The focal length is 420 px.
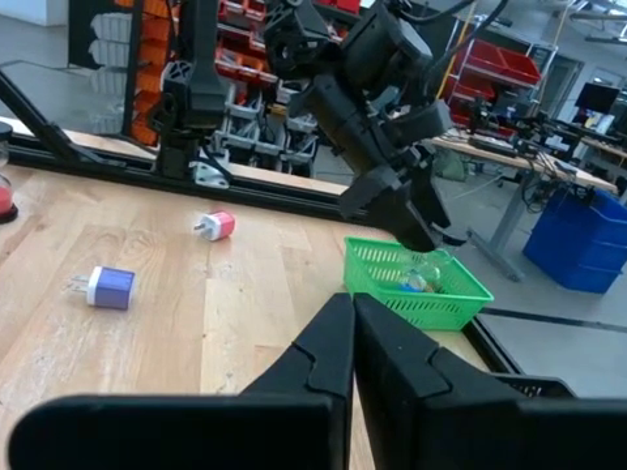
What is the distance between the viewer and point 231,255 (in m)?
0.516

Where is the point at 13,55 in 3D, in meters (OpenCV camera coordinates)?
(-2.735, -1.636, 3.779)

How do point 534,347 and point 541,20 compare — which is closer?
point 534,347

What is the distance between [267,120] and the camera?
2273 millimetres

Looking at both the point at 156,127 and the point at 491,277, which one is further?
the point at 491,277

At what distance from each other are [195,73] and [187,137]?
0.312ft

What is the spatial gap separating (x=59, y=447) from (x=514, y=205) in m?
3.160

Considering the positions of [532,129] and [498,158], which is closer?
[498,158]

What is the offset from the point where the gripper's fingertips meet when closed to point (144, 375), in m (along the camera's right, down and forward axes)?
(-0.141, 0.090, 0.216)

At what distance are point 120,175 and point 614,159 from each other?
581.4 centimetres

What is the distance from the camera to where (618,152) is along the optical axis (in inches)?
180.07

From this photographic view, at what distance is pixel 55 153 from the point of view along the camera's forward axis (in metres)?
0.574

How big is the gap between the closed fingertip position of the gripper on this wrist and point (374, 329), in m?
0.027

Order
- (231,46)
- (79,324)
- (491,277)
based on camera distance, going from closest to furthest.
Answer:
1. (79,324)
2. (231,46)
3. (491,277)

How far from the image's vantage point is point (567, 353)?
2179 mm

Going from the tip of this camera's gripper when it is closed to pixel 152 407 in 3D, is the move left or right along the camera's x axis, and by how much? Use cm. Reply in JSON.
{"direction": "left", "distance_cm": 2.3}

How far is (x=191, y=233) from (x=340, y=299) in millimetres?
465

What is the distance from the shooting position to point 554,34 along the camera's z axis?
459.7 centimetres

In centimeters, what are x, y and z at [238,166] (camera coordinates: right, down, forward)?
(-13.7, -12.4, 76.6)

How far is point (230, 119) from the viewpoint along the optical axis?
2.163 m

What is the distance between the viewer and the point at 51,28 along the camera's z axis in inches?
200.46

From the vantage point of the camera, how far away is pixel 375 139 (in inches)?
16.91

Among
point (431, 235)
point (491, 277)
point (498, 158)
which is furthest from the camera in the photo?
point (491, 277)

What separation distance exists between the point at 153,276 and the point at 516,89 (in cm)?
487.0

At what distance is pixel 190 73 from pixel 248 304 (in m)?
0.313

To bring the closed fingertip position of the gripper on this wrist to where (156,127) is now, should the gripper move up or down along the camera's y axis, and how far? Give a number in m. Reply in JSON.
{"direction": "up", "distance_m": 0.169}

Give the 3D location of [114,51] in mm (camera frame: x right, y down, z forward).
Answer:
(-1092, -1004, 2283)
